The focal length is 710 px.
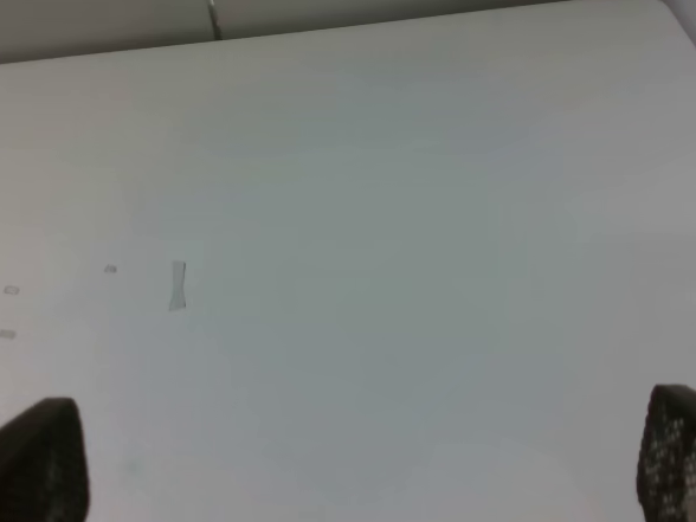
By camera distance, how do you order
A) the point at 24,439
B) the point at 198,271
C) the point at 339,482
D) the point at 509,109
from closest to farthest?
the point at 24,439, the point at 339,482, the point at 198,271, the point at 509,109

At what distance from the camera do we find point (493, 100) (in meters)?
0.533

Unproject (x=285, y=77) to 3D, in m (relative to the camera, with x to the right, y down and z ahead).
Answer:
(-0.050, -0.148, 0.575)

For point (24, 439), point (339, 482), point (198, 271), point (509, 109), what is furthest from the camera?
point (509, 109)

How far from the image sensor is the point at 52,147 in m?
0.539

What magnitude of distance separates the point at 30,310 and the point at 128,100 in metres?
0.210

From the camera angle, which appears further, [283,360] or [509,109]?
[509,109]

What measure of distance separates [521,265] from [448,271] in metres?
0.043

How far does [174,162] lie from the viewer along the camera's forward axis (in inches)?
20.33

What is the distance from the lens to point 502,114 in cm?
52.1

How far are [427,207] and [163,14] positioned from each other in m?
0.302

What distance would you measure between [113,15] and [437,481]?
18.46 inches

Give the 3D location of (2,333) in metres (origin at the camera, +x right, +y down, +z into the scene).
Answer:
(-0.206, 0.043, 0.426)

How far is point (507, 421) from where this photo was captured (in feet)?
1.188

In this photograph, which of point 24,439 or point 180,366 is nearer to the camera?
point 24,439

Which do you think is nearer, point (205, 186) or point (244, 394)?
point (244, 394)

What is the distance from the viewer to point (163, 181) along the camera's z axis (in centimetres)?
50.4

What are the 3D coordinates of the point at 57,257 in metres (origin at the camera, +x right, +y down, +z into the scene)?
(-0.189, -0.002, 0.464)

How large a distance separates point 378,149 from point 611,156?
156mm

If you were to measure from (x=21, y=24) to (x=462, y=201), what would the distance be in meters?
0.406

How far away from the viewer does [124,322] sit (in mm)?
424

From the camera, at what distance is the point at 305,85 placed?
0.564m

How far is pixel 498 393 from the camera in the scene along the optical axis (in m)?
0.373
